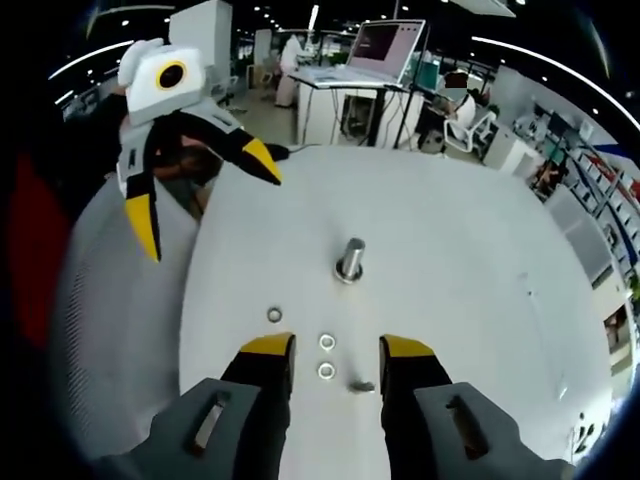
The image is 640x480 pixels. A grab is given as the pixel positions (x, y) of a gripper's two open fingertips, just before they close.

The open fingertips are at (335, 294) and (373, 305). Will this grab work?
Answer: No

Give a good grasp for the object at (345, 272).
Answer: [[334, 256], [367, 267]]

